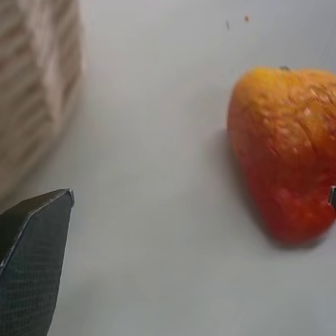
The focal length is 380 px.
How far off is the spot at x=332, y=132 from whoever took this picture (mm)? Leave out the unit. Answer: 143
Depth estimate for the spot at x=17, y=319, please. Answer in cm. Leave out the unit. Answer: 6.4
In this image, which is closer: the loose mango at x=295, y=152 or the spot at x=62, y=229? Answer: spot at x=62, y=229
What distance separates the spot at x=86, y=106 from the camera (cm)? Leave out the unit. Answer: 19.3
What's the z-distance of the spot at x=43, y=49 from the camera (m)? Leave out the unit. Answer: 0.126
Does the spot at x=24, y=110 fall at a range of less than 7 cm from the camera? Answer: no
